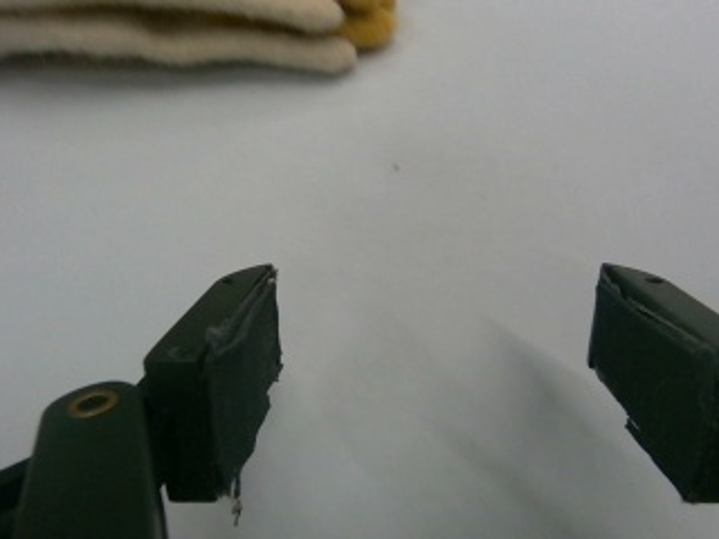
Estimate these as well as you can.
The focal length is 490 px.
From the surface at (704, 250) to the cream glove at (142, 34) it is 19.5 cm.
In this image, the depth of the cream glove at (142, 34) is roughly 17.2 cm.
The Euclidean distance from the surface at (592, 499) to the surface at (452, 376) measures 4.4 cm.
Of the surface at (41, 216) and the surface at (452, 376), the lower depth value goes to the surface at (452, 376).
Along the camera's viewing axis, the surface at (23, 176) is 16.3 cm out.
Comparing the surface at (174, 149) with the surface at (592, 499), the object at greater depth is the surface at (174, 149).
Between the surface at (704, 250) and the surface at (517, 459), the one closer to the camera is the surface at (517, 459).
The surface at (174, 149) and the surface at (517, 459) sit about 14.0 cm from each other.
